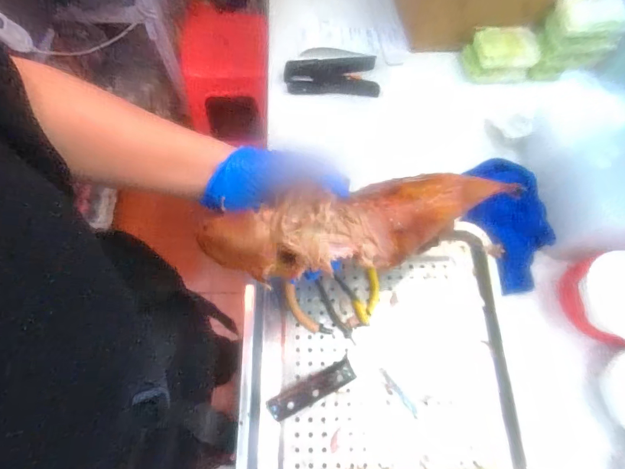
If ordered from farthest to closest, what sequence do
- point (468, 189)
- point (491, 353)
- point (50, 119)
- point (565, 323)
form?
point (565, 323)
point (491, 353)
point (468, 189)
point (50, 119)

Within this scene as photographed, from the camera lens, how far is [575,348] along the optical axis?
1.675 feet

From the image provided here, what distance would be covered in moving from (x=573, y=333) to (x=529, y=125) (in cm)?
31.8

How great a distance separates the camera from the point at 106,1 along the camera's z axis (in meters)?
1.091

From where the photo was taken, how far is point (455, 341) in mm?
484

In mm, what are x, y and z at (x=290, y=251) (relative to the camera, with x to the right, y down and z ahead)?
(-18, 14, 304)

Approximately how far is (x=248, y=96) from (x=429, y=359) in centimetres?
101.4

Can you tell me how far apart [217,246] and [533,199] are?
0.462 metres

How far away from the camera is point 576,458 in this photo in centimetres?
47.5

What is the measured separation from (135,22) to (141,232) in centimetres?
99.2

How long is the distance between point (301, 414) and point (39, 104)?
1.344 ft

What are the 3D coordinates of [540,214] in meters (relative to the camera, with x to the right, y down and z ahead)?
(0.327, -0.029, 0.528)

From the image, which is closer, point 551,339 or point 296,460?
point 296,460

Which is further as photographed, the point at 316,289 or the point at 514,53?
the point at 514,53

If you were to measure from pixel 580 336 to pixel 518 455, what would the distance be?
0.190 meters

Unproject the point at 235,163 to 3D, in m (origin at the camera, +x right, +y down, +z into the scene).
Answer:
(-0.071, -0.066, 0.341)

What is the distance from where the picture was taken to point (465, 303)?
1.636ft

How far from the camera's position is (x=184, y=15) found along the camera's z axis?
50.25 inches

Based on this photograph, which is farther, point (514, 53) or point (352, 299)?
point (514, 53)

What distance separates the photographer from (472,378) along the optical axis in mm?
464

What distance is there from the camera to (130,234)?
0.459 metres

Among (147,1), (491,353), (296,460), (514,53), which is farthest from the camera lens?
(147,1)

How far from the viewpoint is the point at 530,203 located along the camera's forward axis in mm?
530
